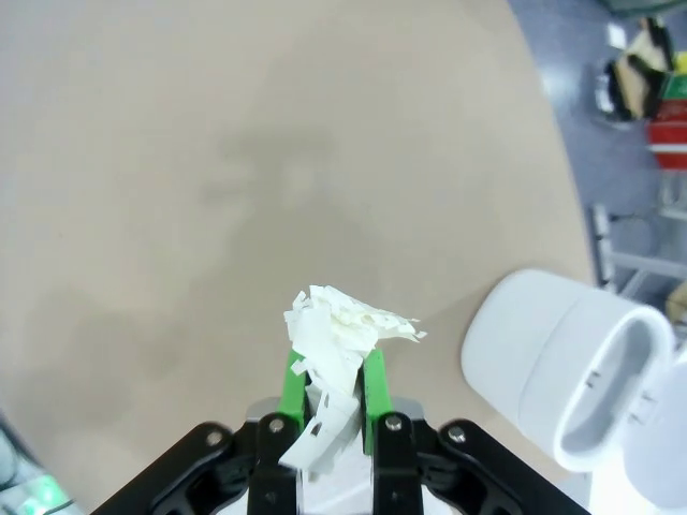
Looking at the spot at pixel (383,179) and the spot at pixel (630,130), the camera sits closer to the spot at pixel (383,179).
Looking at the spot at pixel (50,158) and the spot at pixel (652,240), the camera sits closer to the spot at pixel (50,158).
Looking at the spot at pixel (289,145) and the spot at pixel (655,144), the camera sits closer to the spot at pixel (289,145).
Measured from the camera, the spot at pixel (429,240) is 12.1 in away.
